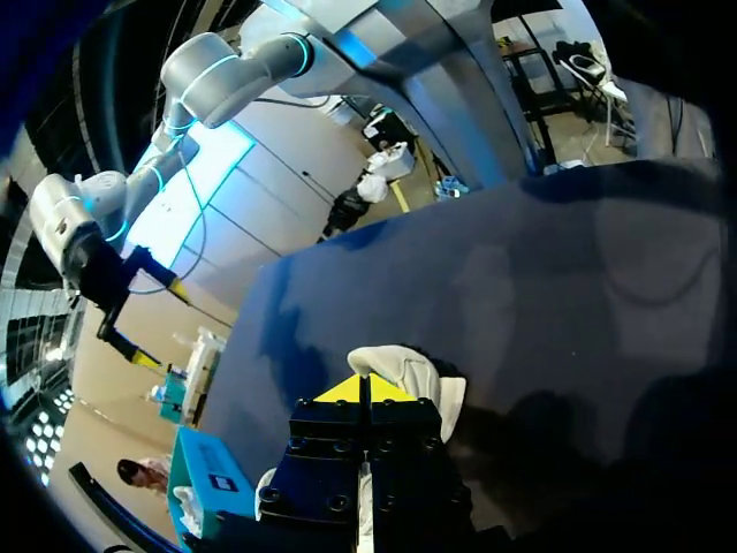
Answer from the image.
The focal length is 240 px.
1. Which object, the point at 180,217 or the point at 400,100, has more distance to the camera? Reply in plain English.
Farther: the point at 180,217
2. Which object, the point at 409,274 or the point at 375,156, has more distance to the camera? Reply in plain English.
Farther: the point at 375,156
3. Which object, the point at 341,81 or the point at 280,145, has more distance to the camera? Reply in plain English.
Farther: the point at 280,145
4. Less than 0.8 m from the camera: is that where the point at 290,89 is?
yes
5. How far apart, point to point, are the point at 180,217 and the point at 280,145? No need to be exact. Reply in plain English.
Around 1.37 m, point to point.
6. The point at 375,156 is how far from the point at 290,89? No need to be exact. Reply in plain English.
Approximately 2.11 m.
